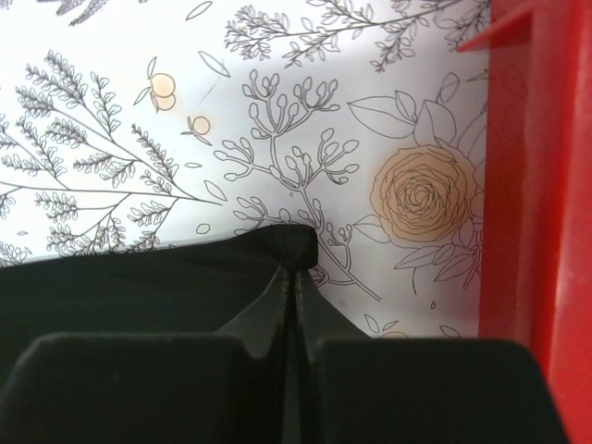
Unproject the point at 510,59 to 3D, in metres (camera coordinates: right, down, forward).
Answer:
(0.064, -0.049, 0.107)

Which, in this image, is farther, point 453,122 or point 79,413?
point 453,122

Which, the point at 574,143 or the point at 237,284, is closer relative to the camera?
the point at 574,143

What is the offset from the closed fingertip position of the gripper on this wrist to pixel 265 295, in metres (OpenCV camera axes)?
(-0.008, 0.002, -0.040)

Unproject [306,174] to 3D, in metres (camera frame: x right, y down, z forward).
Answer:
(0.004, -0.020, 0.141)

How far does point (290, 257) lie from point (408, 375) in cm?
11.8

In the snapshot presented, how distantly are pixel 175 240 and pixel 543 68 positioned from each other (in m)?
0.135

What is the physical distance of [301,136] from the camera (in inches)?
5.42

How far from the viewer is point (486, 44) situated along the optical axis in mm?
118

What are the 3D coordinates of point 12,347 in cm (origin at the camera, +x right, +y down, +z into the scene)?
(-13.9, 5.9, 17.6)

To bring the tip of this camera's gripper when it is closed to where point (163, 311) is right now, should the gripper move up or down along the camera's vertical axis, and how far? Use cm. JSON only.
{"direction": "down", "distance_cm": 1.9}

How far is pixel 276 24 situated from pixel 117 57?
6.1 centimetres

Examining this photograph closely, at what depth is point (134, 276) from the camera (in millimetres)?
159

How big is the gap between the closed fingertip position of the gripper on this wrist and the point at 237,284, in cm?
2.6

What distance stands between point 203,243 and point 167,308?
37 mm

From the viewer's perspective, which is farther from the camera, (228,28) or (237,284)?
(237,284)

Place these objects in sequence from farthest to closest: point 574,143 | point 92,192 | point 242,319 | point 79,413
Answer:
point 92,192
point 242,319
point 574,143
point 79,413

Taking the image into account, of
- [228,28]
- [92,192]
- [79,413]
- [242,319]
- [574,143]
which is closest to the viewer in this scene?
[79,413]

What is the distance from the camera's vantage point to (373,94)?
13.2cm

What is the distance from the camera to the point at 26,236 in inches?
6.23

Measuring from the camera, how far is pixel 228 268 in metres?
0.154

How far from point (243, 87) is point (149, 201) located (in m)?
0.060

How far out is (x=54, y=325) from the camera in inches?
6.73

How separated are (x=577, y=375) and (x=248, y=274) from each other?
113mm

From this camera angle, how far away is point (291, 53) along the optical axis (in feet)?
0.427

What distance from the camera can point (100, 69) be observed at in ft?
0.449

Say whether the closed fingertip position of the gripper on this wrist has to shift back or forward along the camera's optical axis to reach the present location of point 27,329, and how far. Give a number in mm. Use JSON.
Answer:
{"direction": "forward", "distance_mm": 23}
